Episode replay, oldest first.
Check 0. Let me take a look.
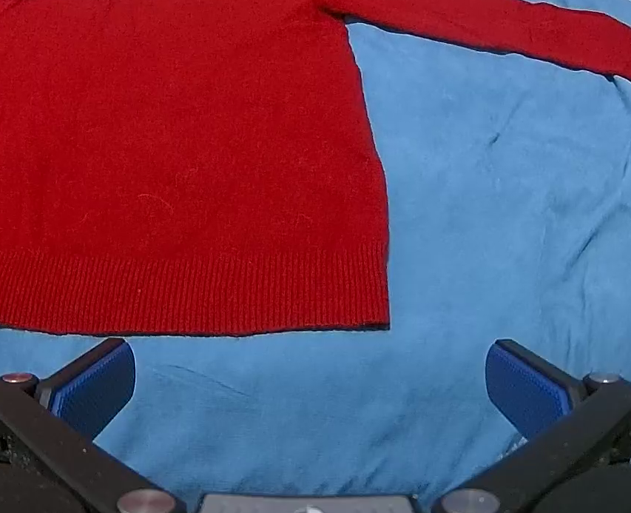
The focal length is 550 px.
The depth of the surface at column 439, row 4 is 51.4 cm.
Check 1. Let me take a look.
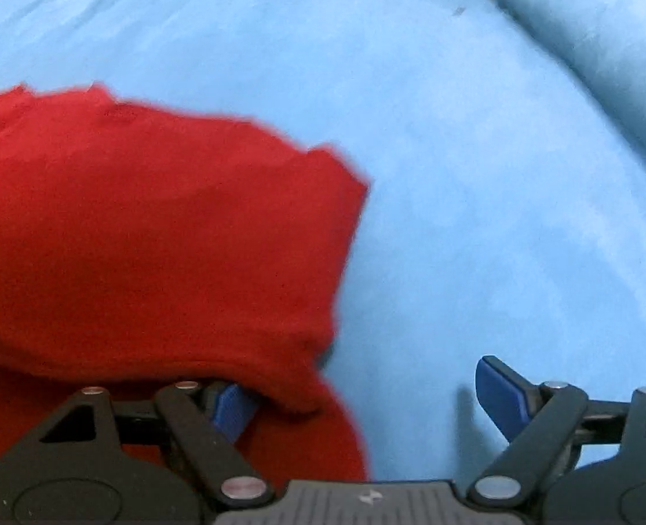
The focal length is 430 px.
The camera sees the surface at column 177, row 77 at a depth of 31.8 cm.
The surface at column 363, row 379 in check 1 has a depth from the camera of 17.2 cm.
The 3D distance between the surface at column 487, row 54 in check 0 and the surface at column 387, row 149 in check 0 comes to 17.1 cm.
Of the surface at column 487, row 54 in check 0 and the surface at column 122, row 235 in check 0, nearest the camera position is the surface at column 122, row 235 in check 0.
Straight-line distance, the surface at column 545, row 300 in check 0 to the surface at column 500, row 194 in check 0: 8.9 cm.
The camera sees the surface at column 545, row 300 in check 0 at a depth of 33.4 cm.
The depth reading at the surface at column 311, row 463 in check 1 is 12.4 cm.
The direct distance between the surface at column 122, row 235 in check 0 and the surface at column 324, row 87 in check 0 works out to 20.6 cm.
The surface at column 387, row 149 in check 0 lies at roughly 40.3 cm from the camera.
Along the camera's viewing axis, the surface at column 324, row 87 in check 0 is 43.9 cm out.
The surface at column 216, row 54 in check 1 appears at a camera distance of 35.8 cm.
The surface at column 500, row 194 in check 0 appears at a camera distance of 38.1 cm.
